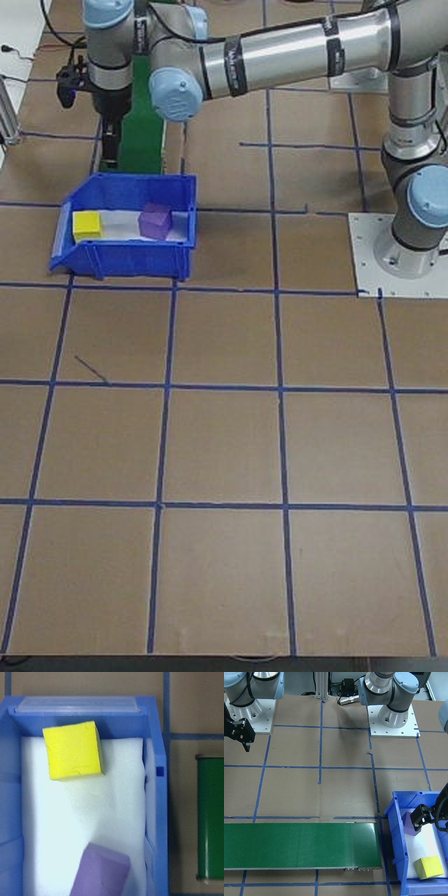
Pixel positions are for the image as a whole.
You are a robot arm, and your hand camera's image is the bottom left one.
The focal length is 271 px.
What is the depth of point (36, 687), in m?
0.40
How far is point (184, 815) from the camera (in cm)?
40.7
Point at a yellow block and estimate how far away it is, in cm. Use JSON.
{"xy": [72, 750], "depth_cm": 31.9}
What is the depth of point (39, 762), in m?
0.37
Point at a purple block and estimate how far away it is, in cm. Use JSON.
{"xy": [100, 878], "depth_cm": 32.8}
